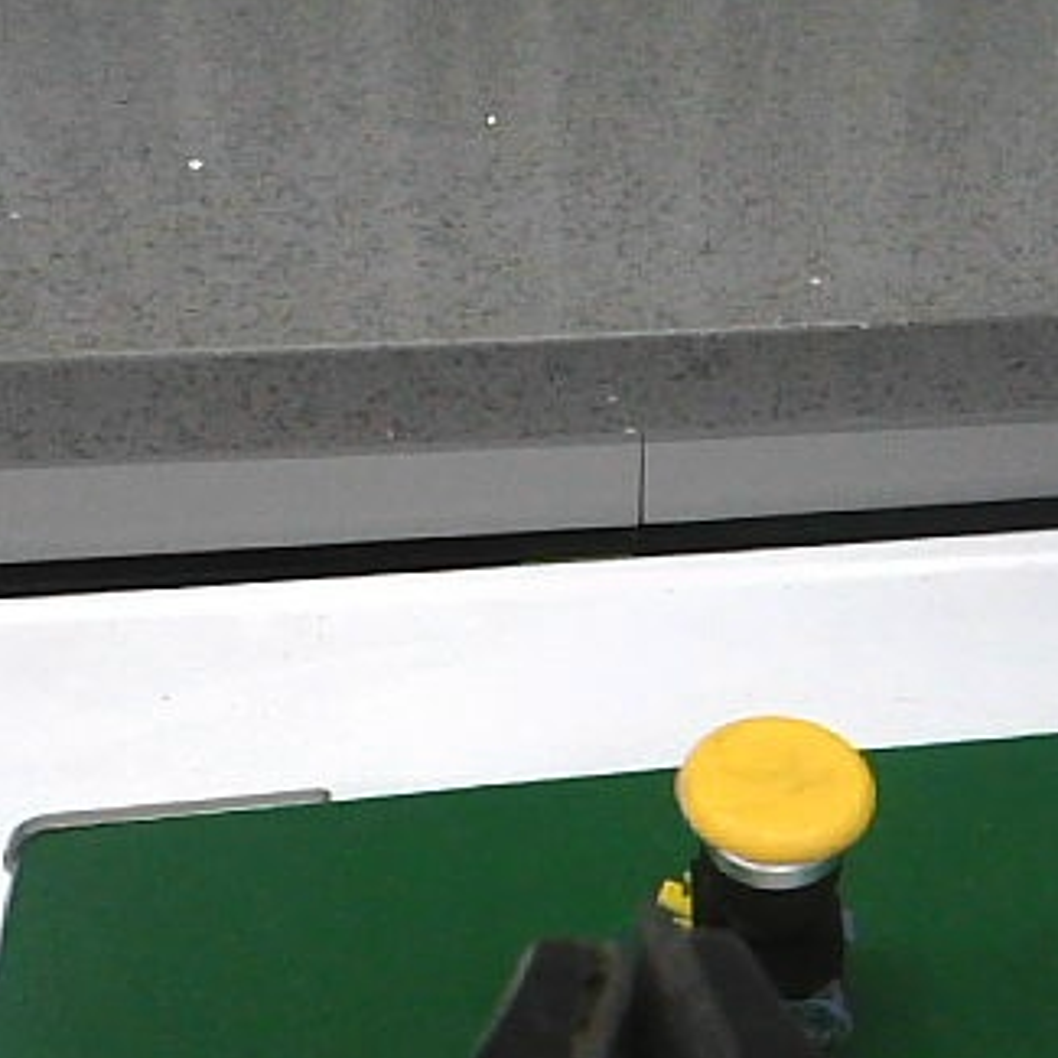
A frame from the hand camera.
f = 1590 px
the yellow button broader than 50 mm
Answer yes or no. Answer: no
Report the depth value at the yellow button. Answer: approx. 298 mm
